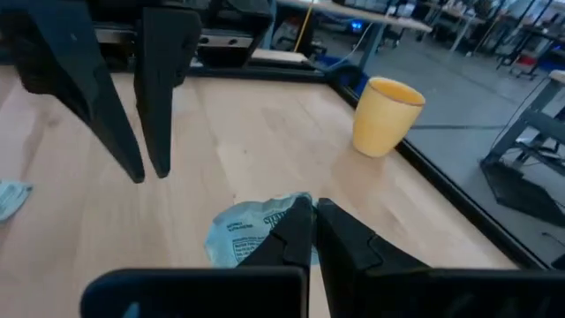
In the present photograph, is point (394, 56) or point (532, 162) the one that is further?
point (394, 56)

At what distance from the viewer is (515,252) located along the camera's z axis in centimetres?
34.1

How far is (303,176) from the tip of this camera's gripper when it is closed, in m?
0.263

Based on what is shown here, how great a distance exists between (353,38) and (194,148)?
134.18 inches

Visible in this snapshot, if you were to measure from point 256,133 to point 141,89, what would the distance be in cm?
27.9

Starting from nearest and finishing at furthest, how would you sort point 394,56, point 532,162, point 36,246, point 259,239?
point 259,239, point 36,246, point 532,162, point 394,56

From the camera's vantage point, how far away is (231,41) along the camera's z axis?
0.185 meters

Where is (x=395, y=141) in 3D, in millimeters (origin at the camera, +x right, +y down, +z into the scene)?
(164, -28, 425)

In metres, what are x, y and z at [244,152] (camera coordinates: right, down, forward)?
(-0.053, -0.011, 0.381)

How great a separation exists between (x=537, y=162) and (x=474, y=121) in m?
0.643

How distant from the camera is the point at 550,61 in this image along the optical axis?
404.9 cm

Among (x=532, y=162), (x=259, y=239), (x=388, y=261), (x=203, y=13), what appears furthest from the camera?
(x=532, y=162)

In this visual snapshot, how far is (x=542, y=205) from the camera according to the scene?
195.8 cm

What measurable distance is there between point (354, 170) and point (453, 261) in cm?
16.3

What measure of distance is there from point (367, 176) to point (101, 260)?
326 mm

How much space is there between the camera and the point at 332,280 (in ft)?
0.262

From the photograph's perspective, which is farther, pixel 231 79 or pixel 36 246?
pixel 231 79

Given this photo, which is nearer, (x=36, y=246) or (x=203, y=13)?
(x=203, y=13)

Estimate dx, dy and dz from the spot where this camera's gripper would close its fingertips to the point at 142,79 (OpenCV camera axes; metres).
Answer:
(-0.081, -0.059, 0.032)

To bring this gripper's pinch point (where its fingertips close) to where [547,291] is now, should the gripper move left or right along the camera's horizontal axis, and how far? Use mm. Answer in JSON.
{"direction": "right", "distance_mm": 22}

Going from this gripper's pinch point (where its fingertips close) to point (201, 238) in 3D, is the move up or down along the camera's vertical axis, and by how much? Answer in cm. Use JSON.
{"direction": "down", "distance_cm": 5.3}

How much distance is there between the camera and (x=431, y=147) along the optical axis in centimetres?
222.5

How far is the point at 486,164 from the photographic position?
2215mm

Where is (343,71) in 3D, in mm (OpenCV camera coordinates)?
(133, -201, 643)

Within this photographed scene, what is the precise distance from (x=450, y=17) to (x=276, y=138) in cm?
512.2

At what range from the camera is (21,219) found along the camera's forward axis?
237mm

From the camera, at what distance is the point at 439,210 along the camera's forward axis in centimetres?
38.6
